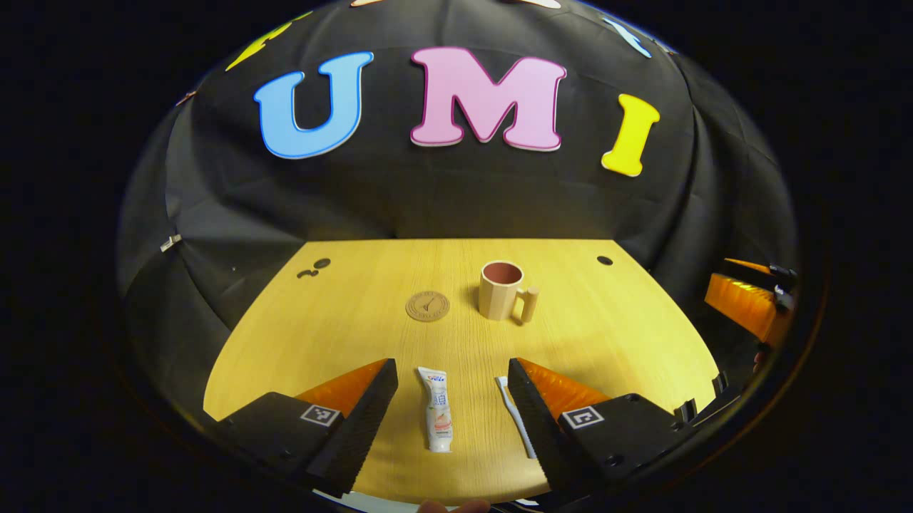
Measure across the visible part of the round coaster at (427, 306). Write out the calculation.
True size ≈ 9.0 cm
Edges: (405, 306), (449, 306)
Size in the image = 449 − 405 = 44 px
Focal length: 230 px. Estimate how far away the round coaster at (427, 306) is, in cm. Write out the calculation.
Distance from the camera = focal length × true size / size in the image = 230 × 9.0 / 44 = 47.0 cm
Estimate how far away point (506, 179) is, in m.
0.546
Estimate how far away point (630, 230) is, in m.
0.690
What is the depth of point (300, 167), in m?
0.450
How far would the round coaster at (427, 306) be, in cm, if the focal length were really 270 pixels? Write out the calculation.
Distance from the camera = focal length × true size / size in the image = 270 × 9.0 / 44 = 55.2 cm
